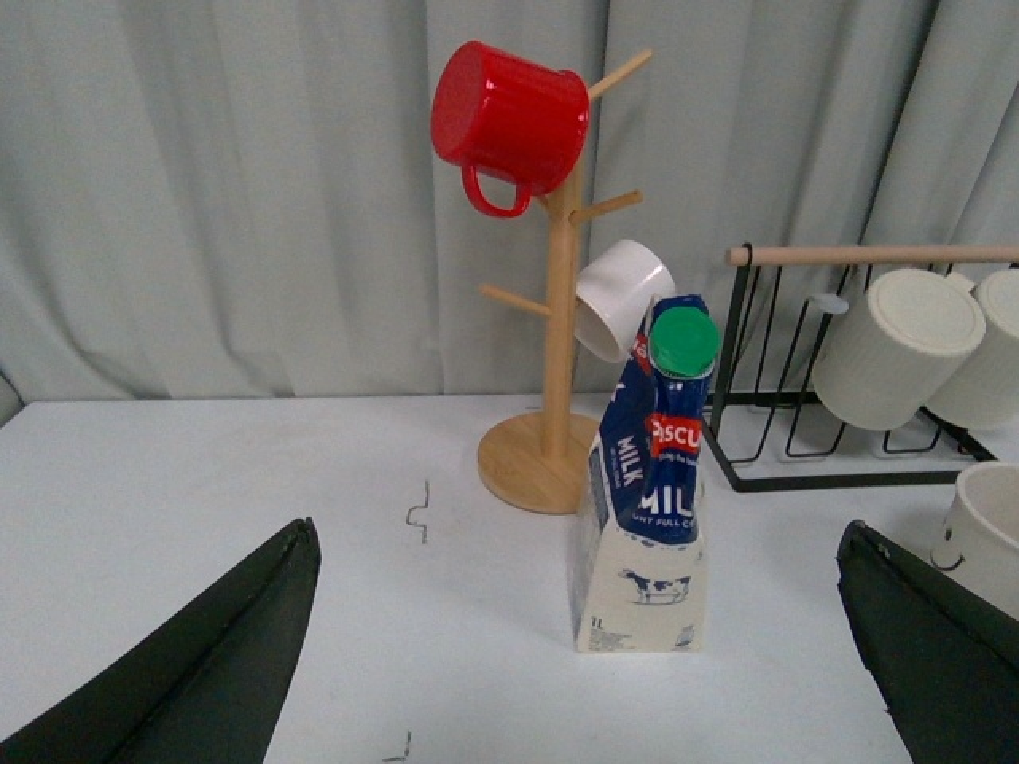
### To set a sponge in the same half of the image as the part of the mug rack at column 766, row 438, should the robot put it in the left or right half?
Right.

### If someone accidentally deleted half the image and the part of the mug rack at column 766, row 438 survived, which half went, right or left?
Left.

